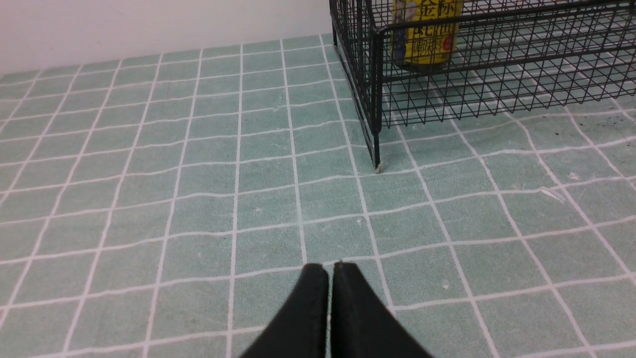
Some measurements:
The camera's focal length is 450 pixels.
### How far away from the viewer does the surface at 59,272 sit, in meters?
0.300

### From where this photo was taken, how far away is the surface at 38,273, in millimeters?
300

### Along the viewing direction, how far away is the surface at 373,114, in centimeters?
32.9

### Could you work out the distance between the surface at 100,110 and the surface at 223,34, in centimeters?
17.6

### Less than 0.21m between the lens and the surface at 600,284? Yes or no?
no

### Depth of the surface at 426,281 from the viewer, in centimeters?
27.6

